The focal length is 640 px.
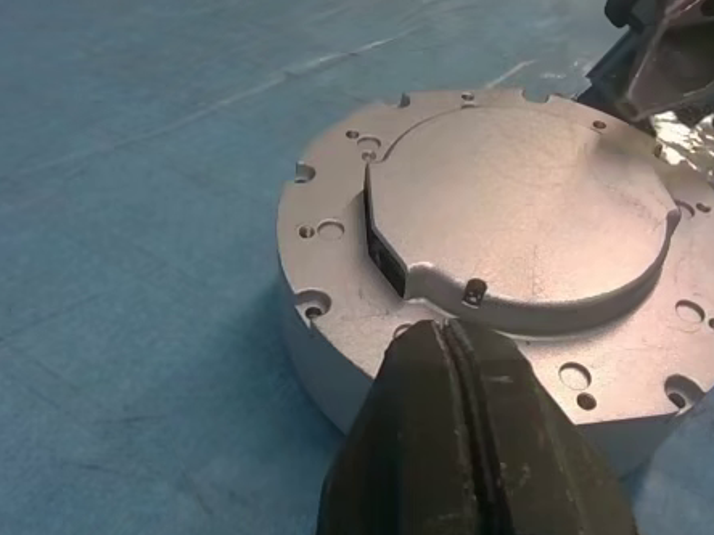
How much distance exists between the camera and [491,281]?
108 millimetres

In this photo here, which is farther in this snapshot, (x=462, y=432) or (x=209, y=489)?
(x=209, y=489)

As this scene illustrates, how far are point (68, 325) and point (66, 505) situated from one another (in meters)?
0.046

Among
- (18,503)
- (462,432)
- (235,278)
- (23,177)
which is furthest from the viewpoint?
(23,177)

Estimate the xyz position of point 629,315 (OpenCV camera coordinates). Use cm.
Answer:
(4.9, 0.9, 11.3)

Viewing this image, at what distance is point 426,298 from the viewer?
112mm

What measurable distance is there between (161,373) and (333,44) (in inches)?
7.94

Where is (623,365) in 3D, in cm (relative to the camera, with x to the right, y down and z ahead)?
(4.5, 1.7, 10.5)

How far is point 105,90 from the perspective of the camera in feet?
0.762

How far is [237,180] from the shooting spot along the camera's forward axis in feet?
0.648

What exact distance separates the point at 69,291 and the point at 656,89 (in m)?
0.143

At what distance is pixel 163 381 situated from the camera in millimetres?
136

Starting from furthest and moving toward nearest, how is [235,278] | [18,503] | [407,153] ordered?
[235,278] > [407,153] > [18,503]

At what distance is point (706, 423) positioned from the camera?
0.477 ft

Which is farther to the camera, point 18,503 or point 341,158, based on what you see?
point 341,158

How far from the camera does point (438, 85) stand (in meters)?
0.272

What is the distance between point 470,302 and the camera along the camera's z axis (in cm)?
10.8

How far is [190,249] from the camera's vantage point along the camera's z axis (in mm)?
170

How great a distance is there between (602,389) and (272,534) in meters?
0.063

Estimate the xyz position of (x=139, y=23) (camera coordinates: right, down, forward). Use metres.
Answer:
(-0.096, -0.108, 0.284)

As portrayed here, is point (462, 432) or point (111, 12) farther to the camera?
point (111, 12)

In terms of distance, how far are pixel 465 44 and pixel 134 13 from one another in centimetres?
15.6

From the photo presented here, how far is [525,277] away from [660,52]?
0.221 feet
